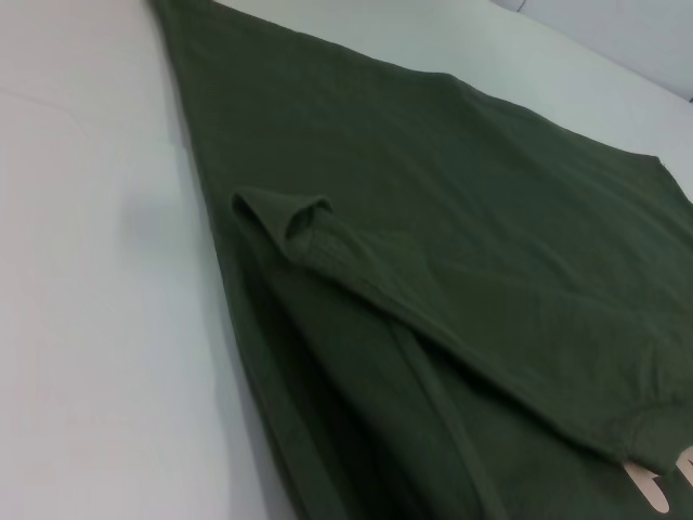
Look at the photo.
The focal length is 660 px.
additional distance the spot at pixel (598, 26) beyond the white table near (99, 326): 71.0 centimetres.
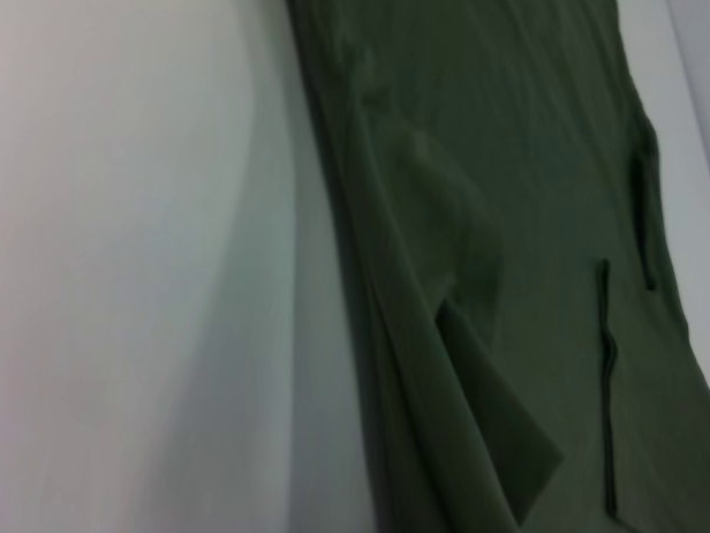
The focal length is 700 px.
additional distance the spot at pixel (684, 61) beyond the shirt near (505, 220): 66.2 centimetres.
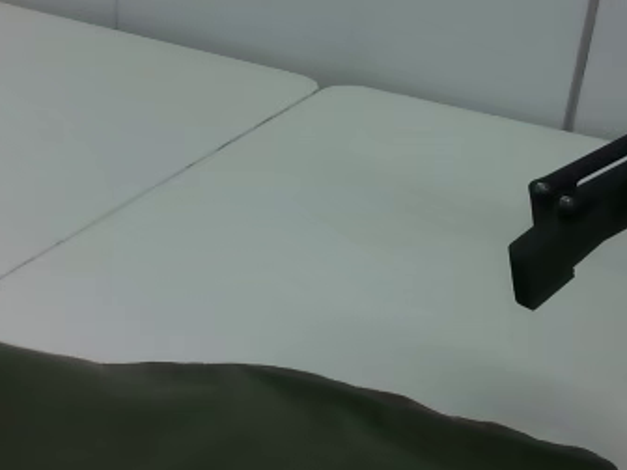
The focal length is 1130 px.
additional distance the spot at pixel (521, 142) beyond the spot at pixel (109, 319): 27.1 centimetres.
